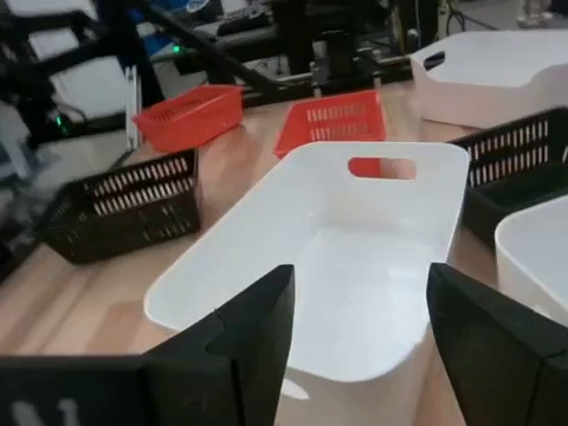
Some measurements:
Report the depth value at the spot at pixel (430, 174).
27.7 cm
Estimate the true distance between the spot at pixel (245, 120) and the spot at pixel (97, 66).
24.8 cm
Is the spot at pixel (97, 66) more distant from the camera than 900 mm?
no
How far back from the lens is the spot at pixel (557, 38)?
43.8 cm
